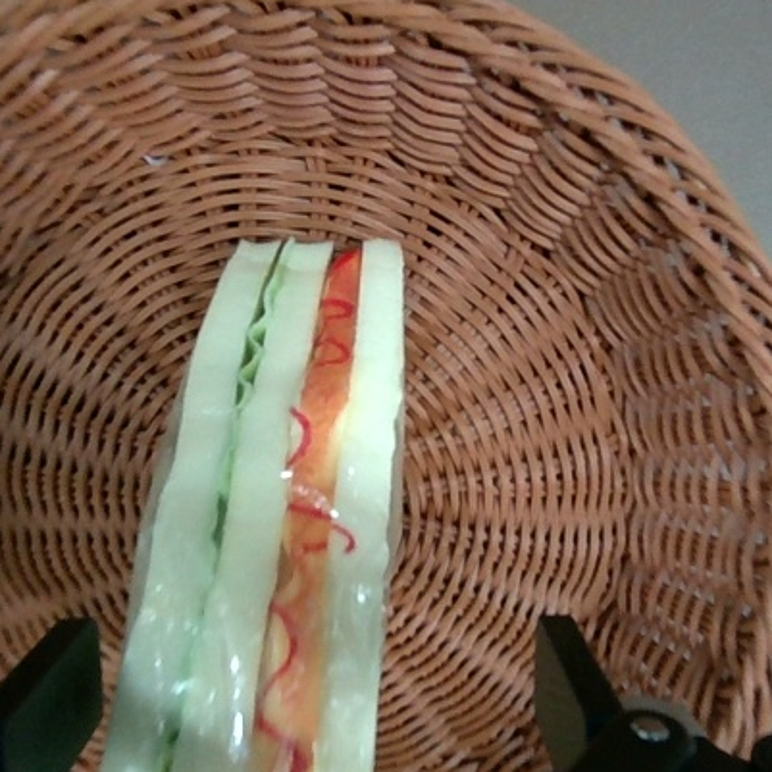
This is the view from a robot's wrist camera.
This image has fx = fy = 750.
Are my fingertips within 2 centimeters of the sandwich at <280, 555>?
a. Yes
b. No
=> b. No
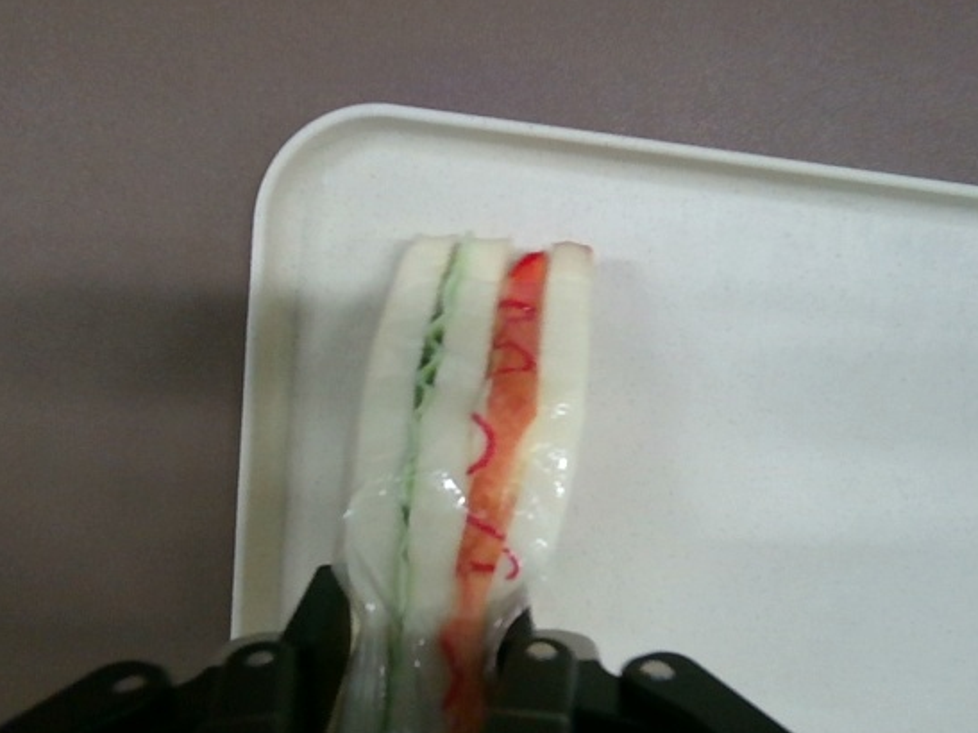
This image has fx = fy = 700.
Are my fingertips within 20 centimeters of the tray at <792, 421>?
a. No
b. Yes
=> b. Yes
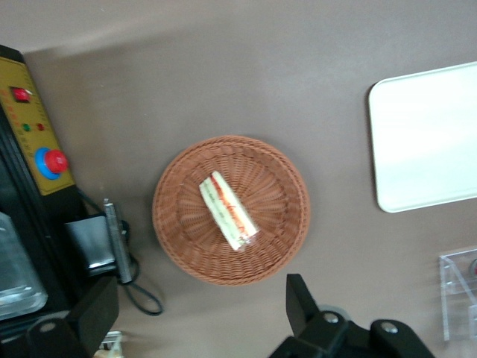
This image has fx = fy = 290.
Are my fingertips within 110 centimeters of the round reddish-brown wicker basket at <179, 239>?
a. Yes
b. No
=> a. Yes
